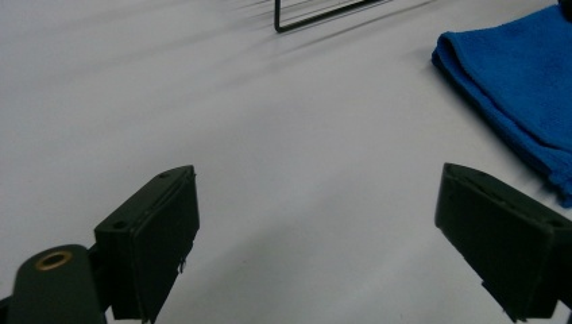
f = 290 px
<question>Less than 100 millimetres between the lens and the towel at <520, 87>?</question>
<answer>Nope</answer>
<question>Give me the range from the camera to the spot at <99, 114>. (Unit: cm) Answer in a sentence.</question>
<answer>The estimated depth of the spot at <99, 114> from the camera is 18.2 centimetres.</answer>
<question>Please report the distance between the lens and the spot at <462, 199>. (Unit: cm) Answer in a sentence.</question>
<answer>The spot at <462, 199> sits 8.3 centimetres from the camera.</answer>
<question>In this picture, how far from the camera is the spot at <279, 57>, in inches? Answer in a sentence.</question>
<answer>Measured from the camera, the spot at <279, 57> is 8.9 inches away.</answer>
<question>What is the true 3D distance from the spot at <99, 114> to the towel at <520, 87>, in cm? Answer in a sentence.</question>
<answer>distance from the spot at <99, 114> to the towel at <520, 87> is roughly 29.3 centimetres</answer>
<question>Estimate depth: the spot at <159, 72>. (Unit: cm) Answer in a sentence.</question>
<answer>From where the picture was taken, the spot at <159, 72> is about 20.8 centimetres away.</answer>
